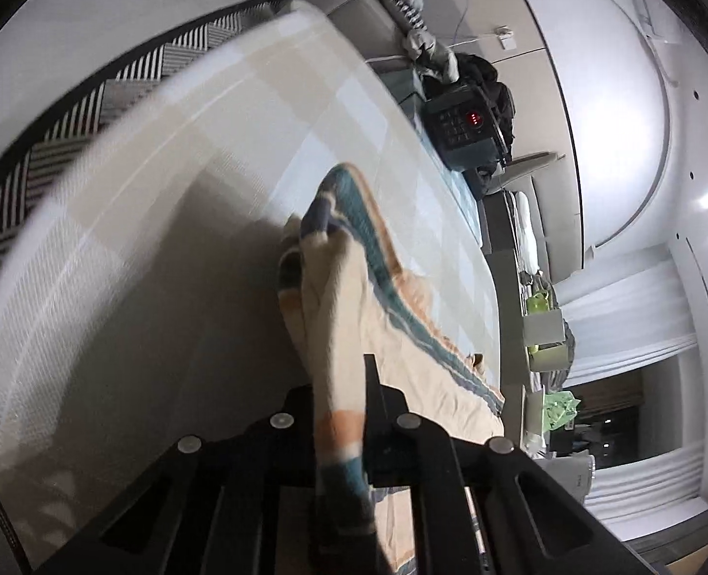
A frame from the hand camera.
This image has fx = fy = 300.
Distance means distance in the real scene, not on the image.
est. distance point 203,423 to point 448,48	166.8 cm
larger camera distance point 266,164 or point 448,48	point 448,48
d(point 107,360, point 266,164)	11.8 cm
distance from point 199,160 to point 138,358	8.4 cm
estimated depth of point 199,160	10.9 cm
